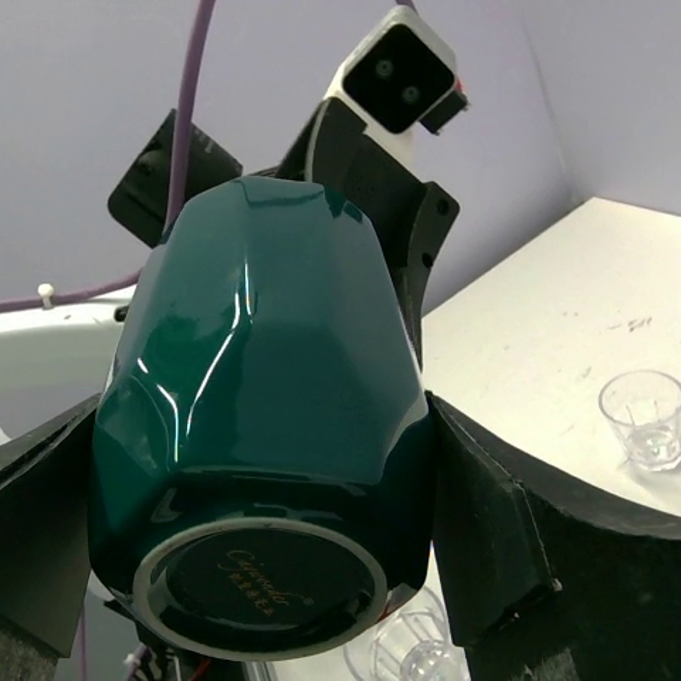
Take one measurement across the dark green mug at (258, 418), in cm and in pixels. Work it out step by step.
Real size ≈ 7.1 cm
Opposite edges: (98, 411), (432, 427)
Apparent size = sqrt((432 - 98)^2 + (427 - 411)^2) = 334 px
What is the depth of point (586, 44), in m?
0.681
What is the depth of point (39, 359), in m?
0.370
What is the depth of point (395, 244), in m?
0.252
